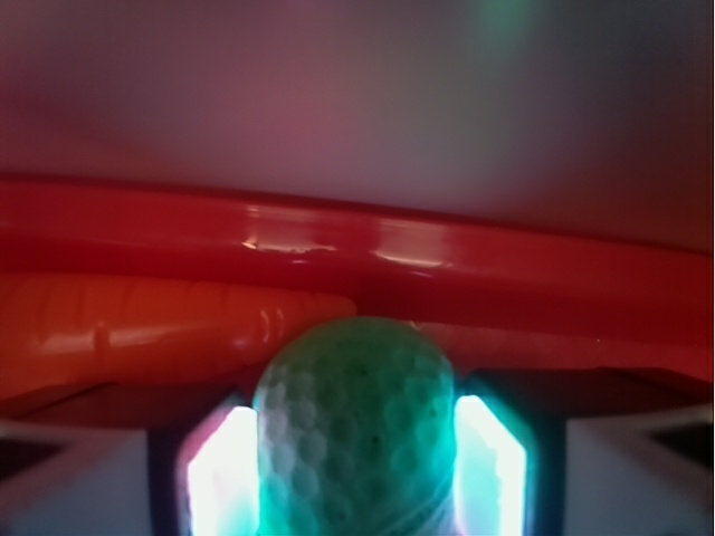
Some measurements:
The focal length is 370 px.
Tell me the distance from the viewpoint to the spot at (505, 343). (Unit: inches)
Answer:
3.3 in.
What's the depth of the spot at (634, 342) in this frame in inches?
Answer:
3.3 in.
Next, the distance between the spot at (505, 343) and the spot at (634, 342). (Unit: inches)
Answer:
1.3 in.
